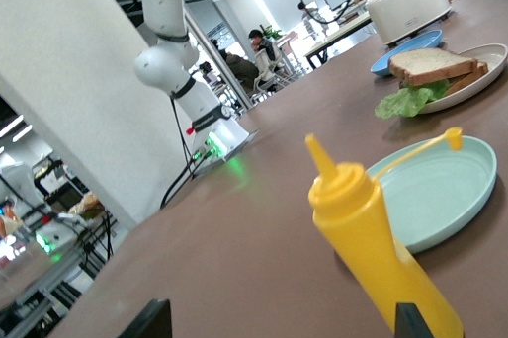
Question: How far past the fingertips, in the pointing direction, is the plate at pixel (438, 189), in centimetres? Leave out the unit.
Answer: 26

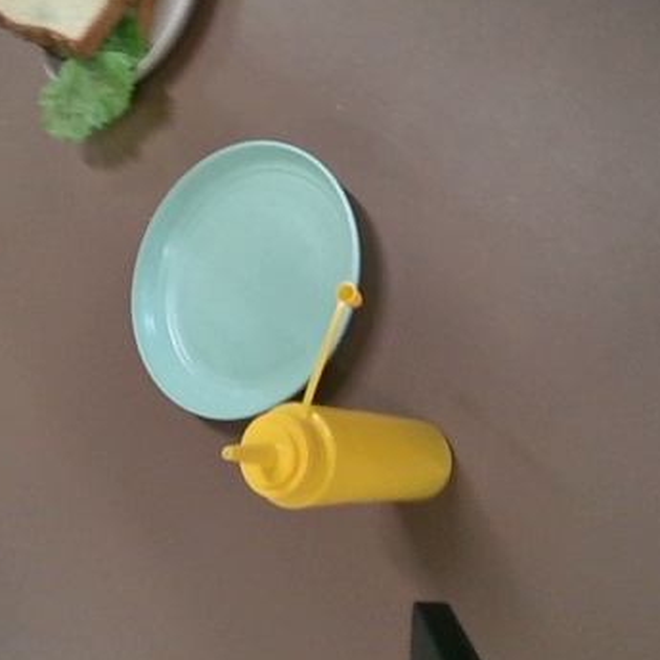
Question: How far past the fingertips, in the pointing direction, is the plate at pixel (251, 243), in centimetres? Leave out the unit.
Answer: 38

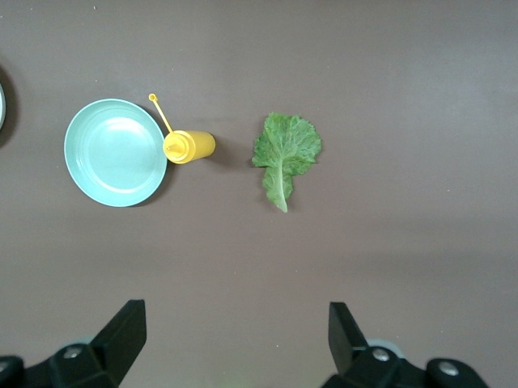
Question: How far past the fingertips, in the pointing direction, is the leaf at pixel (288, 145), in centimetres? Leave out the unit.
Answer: 41

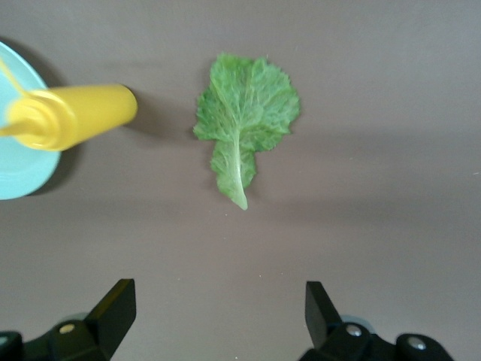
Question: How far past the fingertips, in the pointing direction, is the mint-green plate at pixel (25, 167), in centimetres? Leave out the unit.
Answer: 22

